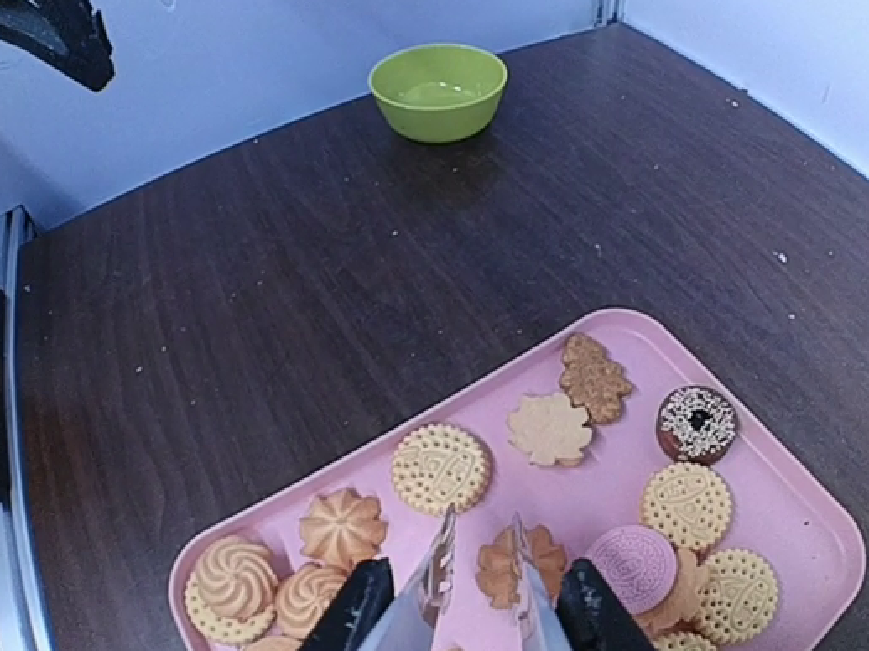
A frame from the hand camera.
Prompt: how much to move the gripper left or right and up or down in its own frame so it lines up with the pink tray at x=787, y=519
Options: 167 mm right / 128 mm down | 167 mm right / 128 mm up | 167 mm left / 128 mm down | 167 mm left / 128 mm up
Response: 167 mm right / 128 mm down

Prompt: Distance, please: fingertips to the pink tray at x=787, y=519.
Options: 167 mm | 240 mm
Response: 240 mm

